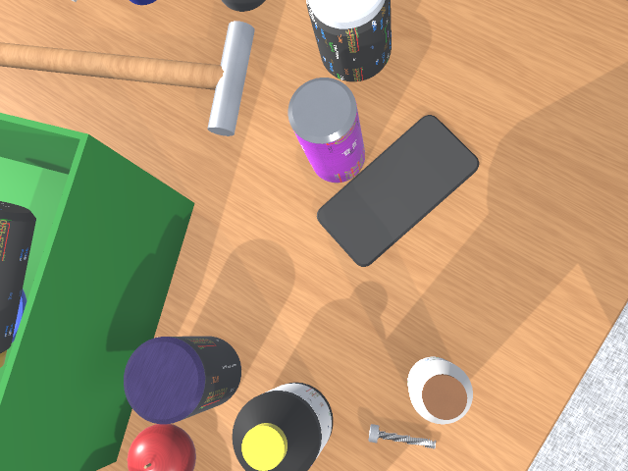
(1) Quick one: depth of the bottle @ (x=283, y=429), in centimetres? Just the number.
Solution: 44.6
(2) how far apart the surface at (x=537, y=380) and the bottle @ (x=283, y=429)
(in centimetres) Just the number.
Solution: 24.0
(3) Do you think the surface at (x=537, y=380) or the surface at (x=299, y=417) is closer to the camera?
Solution: surface at (x=299, y=417)
(4) What's the depth to the surface at (x=54, y=203), in centimetres? Just the number.
Solution: 63.4
(5) What's the depth of the surface at (x=98, y=150) in this frame, in centimetres? Just the number.
Solution: 41.9
